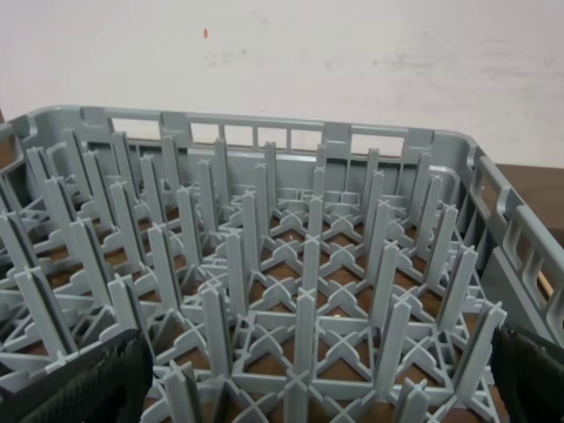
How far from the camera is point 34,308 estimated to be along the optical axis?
23.8cm

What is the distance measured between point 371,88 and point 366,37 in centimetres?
7.1

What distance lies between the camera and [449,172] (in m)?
0.418

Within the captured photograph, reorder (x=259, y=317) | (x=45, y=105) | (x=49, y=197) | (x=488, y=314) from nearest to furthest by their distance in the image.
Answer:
1. (x=488, y=314)
2. (x=259, y=317)
3. (x=49, y=197)
4. (x=45, y=105)

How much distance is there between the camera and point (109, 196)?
43.6 centimetres

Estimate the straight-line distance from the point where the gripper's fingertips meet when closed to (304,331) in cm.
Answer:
13.1

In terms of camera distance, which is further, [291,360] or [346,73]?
[346,73]

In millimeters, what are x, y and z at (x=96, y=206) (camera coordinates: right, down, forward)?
(-191, -6, 414)

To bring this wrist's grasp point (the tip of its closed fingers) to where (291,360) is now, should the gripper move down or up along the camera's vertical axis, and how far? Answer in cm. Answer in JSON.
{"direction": "down", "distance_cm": 7.2}

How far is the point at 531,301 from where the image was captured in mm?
246

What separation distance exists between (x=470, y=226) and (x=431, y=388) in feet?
0.570

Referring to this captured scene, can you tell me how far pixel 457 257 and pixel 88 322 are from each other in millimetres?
274

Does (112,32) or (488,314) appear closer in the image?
(488,314)

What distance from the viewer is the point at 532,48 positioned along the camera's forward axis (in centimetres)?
48.9

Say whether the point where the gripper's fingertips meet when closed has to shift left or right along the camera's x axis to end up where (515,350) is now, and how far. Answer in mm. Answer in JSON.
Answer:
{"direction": "right", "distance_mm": 45}

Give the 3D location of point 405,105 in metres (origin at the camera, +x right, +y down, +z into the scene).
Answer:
(0.185, -0.159, 0.554)

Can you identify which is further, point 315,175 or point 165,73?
point 165,73

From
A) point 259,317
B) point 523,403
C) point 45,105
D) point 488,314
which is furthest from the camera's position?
point 45,105

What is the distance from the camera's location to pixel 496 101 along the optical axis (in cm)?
53.2

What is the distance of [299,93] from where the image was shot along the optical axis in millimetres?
567

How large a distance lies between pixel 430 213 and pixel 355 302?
12.9cm

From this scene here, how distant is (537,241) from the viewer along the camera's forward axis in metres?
0.247

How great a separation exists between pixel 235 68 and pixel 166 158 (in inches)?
7.47

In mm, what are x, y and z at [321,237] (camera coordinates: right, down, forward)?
(41, 27, 390)

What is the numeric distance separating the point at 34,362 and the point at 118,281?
4.17 inches

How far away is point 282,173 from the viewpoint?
0.461 metres

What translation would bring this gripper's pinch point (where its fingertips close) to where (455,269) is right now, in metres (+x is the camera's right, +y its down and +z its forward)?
(0.111, 0.006, 0.157)
